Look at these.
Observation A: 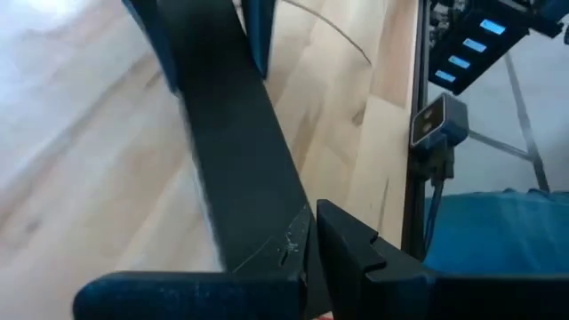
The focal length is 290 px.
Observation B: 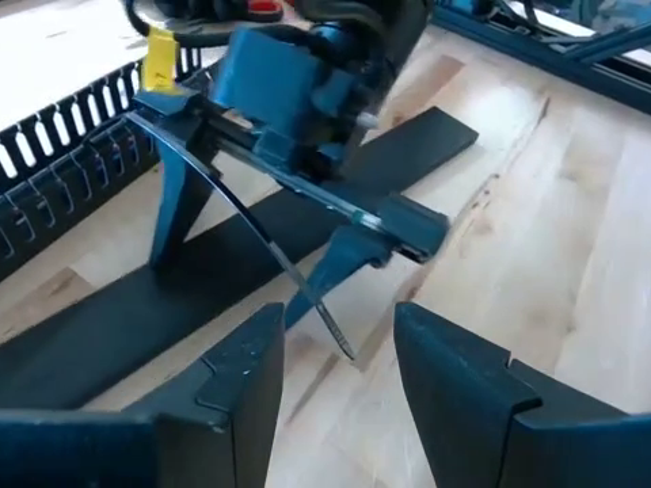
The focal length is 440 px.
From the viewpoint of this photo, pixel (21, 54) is 37 centimetres away.
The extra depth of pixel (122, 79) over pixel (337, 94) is 14 centimetres.
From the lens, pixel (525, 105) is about 47 centimetres away.
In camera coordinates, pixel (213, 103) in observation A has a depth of 16 centimetres.
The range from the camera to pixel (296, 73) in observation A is 31 centimetres.
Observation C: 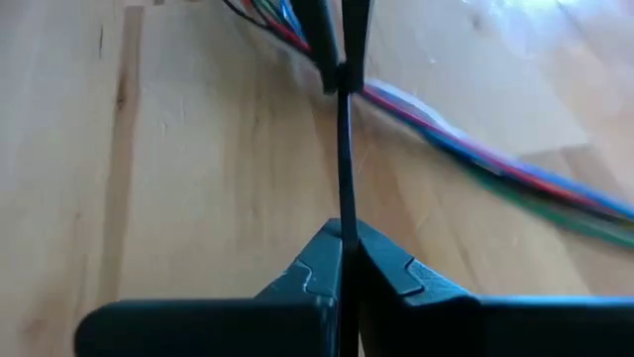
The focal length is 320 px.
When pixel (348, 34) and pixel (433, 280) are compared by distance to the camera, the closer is pixel (433, 280).
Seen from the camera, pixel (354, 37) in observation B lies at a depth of 22 centimetres.
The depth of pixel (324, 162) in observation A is 26 centimetres.
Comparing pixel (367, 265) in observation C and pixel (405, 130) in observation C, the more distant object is pixel (405, 130) in observation C.
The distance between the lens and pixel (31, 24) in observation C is 17 centimetres.
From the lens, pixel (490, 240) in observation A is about 45 centimetres away.
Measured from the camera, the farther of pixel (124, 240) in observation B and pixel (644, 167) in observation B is pixel (644, 167) in observation B.
